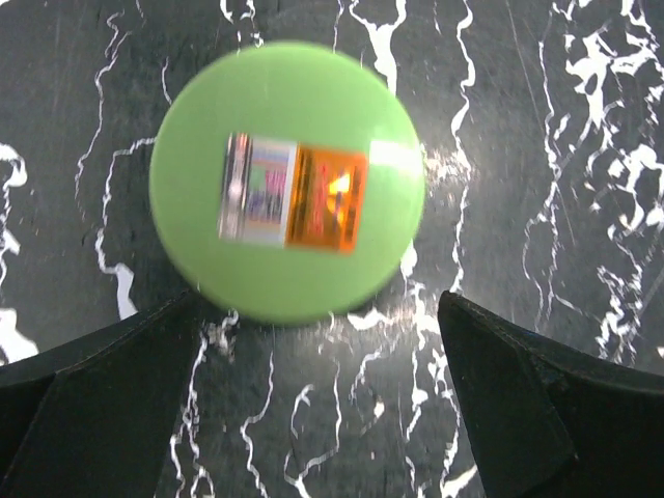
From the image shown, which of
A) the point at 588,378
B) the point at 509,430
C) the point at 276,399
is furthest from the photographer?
the point at 276,399

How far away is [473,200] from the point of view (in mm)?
188

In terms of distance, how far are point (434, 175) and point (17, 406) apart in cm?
16.6

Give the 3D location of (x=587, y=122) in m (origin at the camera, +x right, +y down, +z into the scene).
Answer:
(0.123, -0.060, 0.187)

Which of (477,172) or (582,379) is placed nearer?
(582,379)

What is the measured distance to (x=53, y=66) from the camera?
160mm

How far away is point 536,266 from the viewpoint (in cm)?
19.7

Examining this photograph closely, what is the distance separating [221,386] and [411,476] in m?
0.11

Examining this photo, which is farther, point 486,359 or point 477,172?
point 477,172

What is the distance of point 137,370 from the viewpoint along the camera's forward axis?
0.10 m

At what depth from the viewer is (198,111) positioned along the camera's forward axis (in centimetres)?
7.0

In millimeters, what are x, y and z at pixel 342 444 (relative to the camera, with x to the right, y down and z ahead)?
(9, 97, 204)

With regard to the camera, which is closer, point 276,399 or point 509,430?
point 509,430

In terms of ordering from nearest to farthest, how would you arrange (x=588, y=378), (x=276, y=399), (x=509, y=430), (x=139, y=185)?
(x=588, y=378) < (x=509, y=430) < (x=139, y=185) < (x=276, y=399)

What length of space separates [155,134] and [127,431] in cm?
11.8

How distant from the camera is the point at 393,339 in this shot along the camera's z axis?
196 mm

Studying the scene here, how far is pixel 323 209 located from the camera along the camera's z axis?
0.241 ft

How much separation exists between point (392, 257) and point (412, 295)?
0.12 m

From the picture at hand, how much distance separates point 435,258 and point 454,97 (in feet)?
0.24

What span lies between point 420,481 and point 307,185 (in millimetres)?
201

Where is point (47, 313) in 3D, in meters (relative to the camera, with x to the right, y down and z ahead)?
(-0.122, 0.027, 0.177)

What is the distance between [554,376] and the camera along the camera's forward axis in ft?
0.26

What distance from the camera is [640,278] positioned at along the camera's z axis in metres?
0.20
